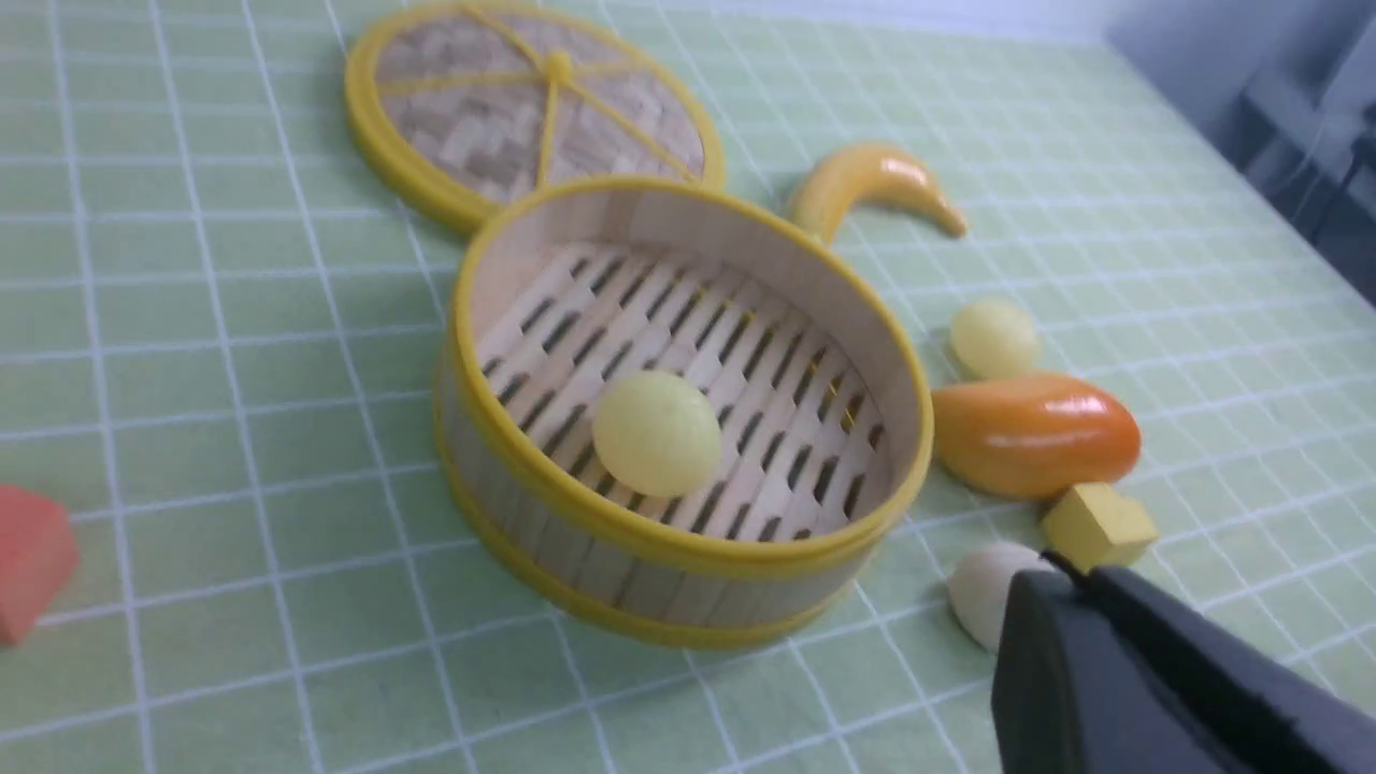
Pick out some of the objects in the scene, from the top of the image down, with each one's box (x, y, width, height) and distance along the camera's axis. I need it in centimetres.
- round bamboo steamer lid: [346, 3, 377, 230], 53.3 cm
- yellow banana: [788, 143, 180, 100], 64.6 cm
- round bamboo steamer basket: [435, 177, 498, 471], 48.1 cm
- pale green ball: [591, 371, 131, 127], 39.2 cm
- yellow cube: [1041, 483, 118, 90], 49.1 cm
- red block: [0, 486, 80, 158], 31.1 cm

